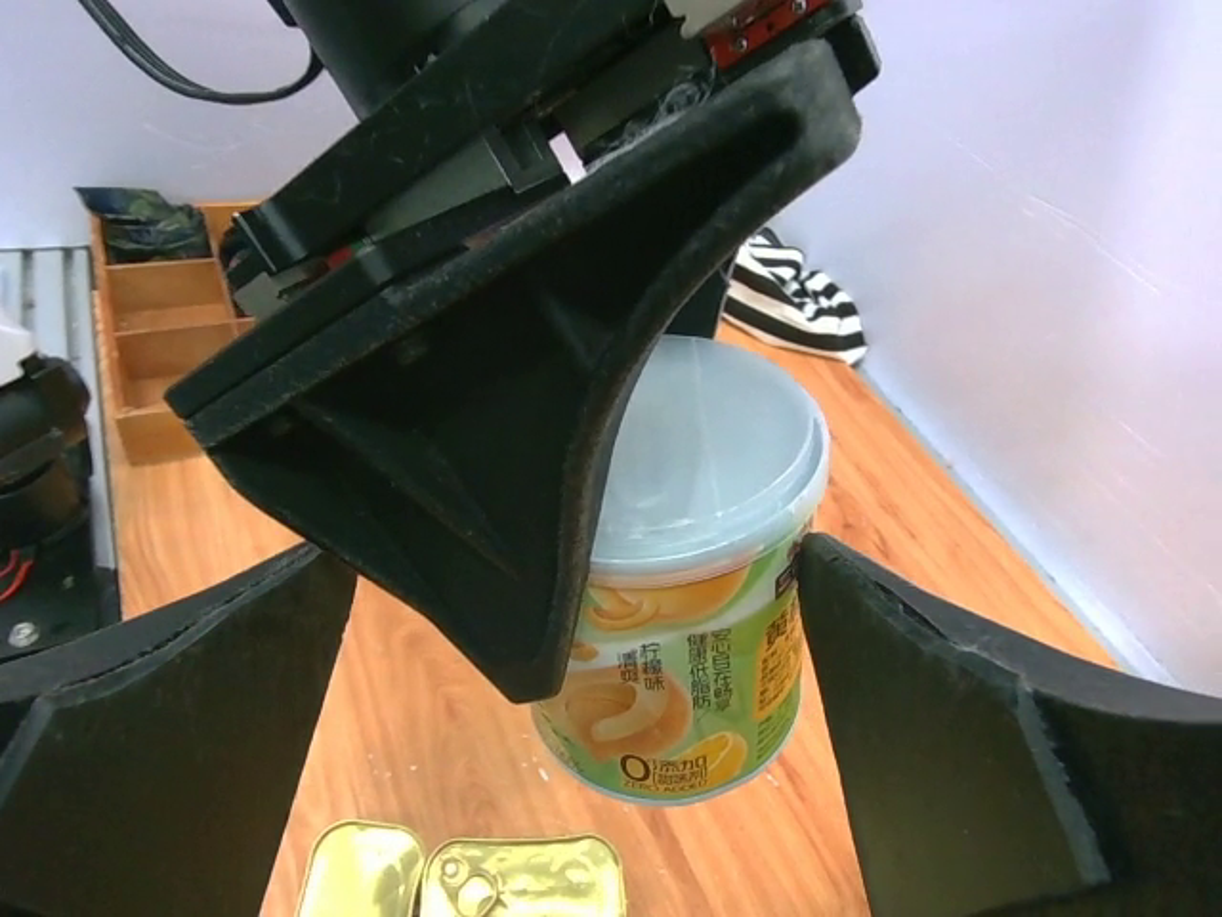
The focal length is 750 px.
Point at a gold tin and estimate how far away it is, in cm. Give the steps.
Position in the image: (569, 877)
Edge pixels: (424, 875), (621, 875)
Apparent size = 621 − 424 = 197 px
Physical size ≈ 10.0 cm
Distance = focal length × physical size ÷ apparent size = 750 × 10.0 ÷ 197 = 38.1 cm
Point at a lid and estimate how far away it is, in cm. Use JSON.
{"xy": [718, 459], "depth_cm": 14.5}
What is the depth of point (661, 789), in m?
0.170
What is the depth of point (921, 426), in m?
0.791
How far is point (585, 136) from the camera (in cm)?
13.1
